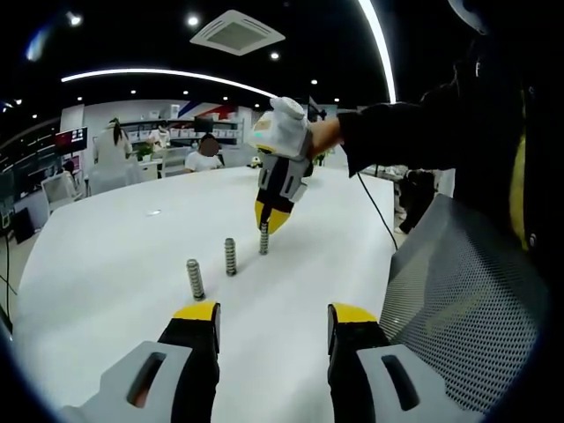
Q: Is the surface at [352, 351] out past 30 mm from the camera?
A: Yes.
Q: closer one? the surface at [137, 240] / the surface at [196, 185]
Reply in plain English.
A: In this photo, of the surface at [137, 240] and the surface at [196, 185], the one closer to the camera is the surface at [137, 240].
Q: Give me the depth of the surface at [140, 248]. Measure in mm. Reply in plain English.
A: The distance from the camera to the surface at [140, 248] comes out to 295 mm.
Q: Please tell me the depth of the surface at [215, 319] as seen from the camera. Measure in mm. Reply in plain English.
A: The surface at [215, 319] has a depth from the camera of 86 mm.
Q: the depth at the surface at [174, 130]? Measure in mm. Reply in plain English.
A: The distance from the camera to the surface at [174, 130] is 4358 mm.
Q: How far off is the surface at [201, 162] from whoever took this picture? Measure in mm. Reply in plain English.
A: Seen from the camera, the surface at [201, 162] lies at a depth of 1952 mm.
